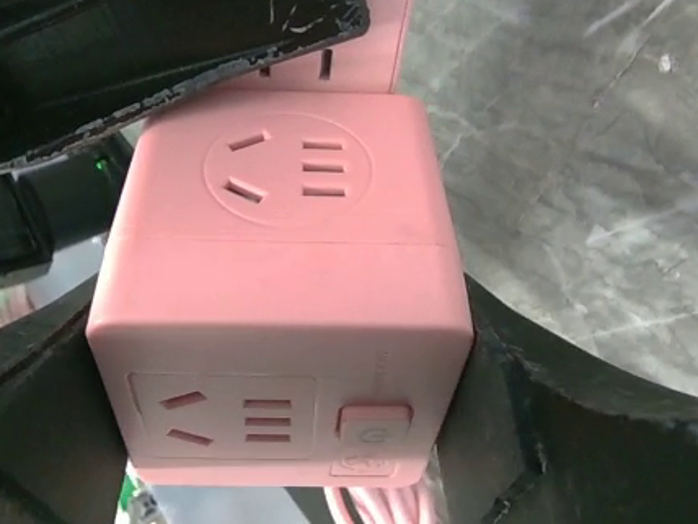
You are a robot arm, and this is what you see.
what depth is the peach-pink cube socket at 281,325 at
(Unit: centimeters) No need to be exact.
Depth: 9 centimeters.
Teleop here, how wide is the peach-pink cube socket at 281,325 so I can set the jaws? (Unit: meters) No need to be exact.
I'd say 0.06 meters.
